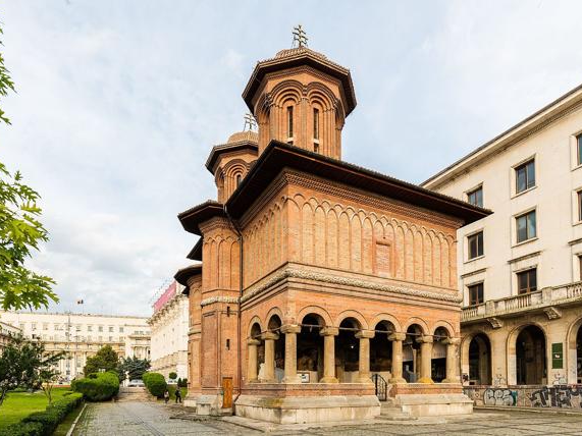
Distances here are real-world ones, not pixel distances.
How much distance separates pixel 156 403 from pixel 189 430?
24.7 meters

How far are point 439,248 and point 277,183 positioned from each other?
916cm

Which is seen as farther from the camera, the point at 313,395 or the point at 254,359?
the point at 254,359

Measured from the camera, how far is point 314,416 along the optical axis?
62.2ft

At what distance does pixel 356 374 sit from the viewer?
84.1 ft

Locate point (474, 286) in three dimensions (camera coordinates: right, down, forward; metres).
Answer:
(12.91, 4.84, 36.42)

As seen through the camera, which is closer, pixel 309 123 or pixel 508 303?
pixel 309 123

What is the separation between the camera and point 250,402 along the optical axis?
22.2 metres

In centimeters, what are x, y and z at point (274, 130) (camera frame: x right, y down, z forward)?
(-85, -453, 2705)

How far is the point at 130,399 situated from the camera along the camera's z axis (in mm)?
49841

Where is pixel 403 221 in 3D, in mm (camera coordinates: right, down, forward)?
(5301, 168, 24507)

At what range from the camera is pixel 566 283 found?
2845cm

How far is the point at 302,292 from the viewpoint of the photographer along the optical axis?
20480 mm

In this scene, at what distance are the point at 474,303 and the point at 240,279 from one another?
59.1ft

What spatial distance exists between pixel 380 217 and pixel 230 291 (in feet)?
29.4

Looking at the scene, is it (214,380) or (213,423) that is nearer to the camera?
(213,423)

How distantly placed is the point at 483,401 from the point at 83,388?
32.8 metres

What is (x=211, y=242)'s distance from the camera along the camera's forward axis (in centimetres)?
2859

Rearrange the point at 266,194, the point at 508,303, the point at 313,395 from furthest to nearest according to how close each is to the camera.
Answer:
1. the point at 508,303
2. the point at 266,194
3. the point at 313,395

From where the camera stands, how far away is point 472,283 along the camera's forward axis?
119 ft

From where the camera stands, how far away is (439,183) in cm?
4047

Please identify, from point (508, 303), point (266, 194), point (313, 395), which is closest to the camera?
point (313, 395)

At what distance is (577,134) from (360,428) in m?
21.4
